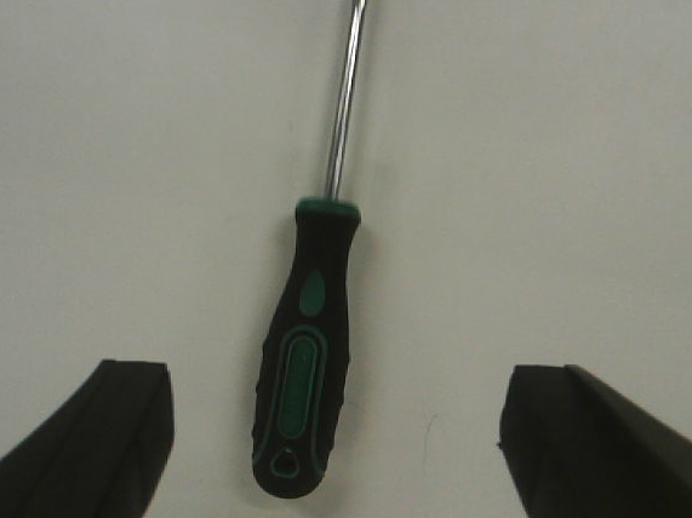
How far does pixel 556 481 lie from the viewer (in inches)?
3.56

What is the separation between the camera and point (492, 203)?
0.247m

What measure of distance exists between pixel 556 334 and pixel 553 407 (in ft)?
0.496

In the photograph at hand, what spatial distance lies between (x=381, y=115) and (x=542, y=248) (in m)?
0.086

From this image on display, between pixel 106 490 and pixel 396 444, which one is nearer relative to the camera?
pixel 106 490

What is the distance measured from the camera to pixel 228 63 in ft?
0.831

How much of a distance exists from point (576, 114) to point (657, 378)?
0.112 m

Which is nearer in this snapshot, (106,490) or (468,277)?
(106,490)

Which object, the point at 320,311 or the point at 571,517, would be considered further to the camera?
the point at 320,311

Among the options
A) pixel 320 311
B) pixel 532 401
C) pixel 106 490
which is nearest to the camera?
pixel 106 490

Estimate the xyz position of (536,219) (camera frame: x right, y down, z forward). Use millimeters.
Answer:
(78, -16, 246)

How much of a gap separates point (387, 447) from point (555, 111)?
154 millimetres

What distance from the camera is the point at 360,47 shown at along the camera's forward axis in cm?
25.3

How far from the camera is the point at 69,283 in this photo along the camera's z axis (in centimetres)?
24.6

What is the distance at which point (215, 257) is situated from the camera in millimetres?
246

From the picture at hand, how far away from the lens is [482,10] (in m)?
0.255

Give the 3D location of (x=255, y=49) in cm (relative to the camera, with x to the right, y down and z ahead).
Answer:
(-3.9, -9.0, 25.4)

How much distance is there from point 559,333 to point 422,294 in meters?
0.057

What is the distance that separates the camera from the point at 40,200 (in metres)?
0.249

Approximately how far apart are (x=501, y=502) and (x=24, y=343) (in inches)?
7.88

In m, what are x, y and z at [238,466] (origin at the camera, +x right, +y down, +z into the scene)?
(-0.043, 0.082, 0.240)

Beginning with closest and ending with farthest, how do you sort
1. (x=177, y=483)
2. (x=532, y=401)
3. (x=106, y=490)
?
1. (x=106, y=490)
2. (x=532, y=401)
3. (x=177, y=483)

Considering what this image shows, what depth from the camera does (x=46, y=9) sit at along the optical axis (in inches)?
10.11
